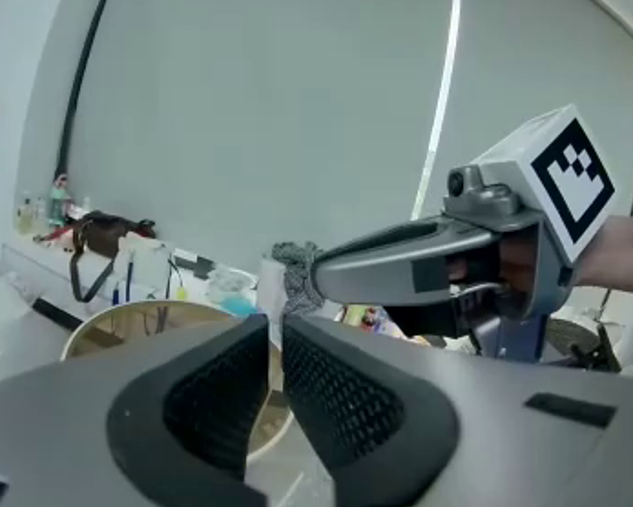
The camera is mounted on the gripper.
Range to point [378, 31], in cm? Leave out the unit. 91.4
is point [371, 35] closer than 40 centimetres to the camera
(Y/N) N
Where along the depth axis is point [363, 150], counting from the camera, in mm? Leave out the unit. 1076
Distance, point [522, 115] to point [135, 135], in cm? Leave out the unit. 183.9
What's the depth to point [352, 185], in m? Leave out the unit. 1.119
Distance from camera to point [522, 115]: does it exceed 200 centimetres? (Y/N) N
